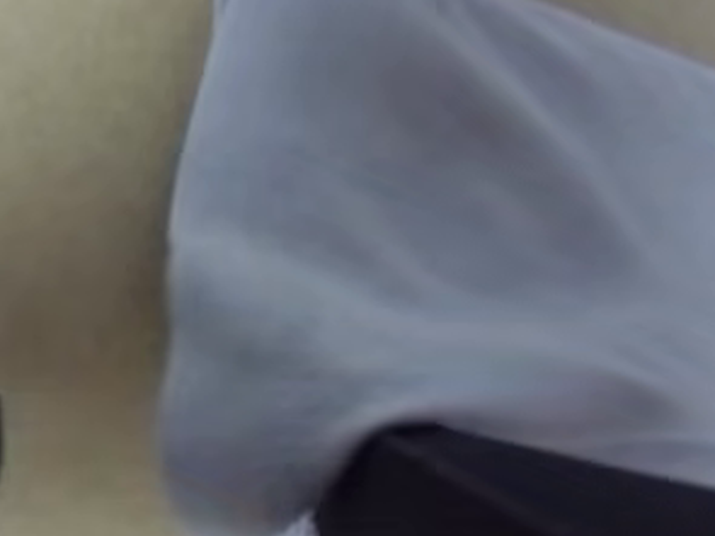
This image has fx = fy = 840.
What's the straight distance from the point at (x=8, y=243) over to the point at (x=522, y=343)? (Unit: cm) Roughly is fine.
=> 9 centimetres
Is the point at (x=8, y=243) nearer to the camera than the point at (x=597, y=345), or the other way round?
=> the point at (x=8, y=243)
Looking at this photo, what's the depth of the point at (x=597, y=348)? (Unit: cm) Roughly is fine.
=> 16 centimetres
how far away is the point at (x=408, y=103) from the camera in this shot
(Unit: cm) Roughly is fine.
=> 16 centimetres
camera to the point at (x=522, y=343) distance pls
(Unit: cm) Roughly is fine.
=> 15 centimetres
